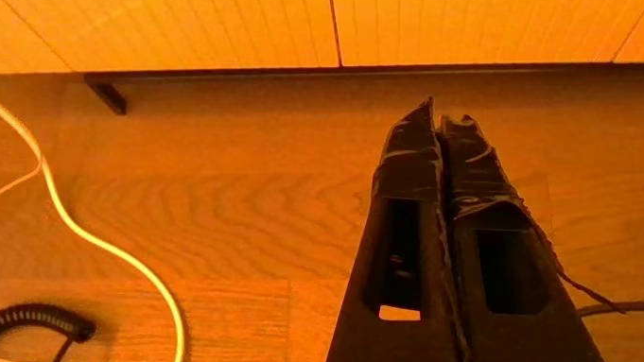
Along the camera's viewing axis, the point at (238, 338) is 79.5 cm out.
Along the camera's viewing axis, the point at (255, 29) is 66.1 cm out.
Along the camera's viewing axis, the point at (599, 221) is 78.5 cm out.
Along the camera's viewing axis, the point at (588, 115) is 82.8 cm out.
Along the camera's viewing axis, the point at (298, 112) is 88.2 cm out.
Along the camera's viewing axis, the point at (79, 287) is 84.5 cm out.
